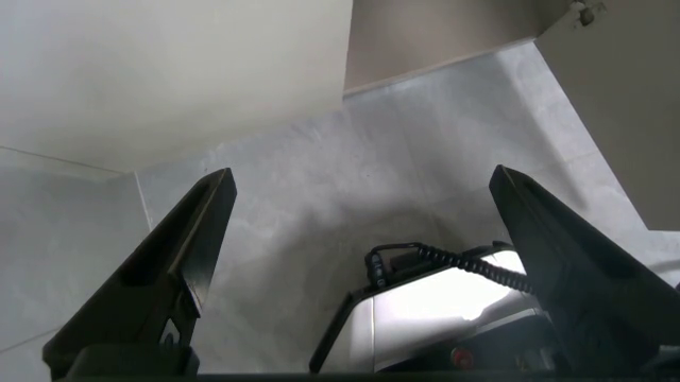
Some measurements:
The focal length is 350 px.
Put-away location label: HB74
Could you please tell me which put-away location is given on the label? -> Location HB74
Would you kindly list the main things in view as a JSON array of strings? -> ["tiled floor", "open cabinet door", "cabinet", "gripper fingers", "coiled cable", "white and black device"]
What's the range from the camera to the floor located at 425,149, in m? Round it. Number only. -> 0.75
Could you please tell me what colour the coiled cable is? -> The coiled cable is black.
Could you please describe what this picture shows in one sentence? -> A downward view past two dark gripper fingers shows a tiled floor, an open cabinet, and part of a white and black device with a coiled cable.
